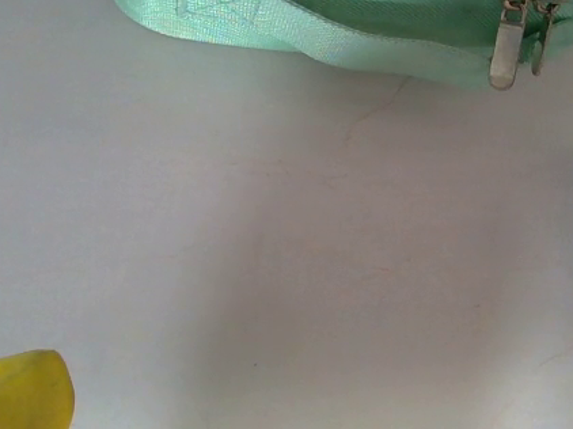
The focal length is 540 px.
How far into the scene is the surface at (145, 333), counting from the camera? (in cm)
22.5 cm.

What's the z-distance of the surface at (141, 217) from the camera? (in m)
0.228 m.

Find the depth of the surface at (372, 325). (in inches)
9.6 in.

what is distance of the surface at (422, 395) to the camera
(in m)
0.247 m.

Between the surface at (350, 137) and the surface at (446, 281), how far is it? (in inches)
3.3 in.

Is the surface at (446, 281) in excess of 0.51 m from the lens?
Nope.

